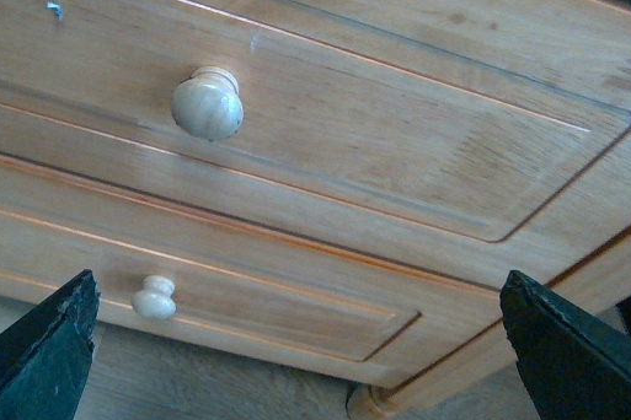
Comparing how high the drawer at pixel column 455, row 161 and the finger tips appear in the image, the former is higher.
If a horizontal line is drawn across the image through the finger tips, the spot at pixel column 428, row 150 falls above it.
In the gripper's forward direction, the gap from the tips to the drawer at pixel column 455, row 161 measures 9 cm.
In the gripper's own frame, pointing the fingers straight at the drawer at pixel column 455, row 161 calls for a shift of 7 cm to the right and 2 cm down.
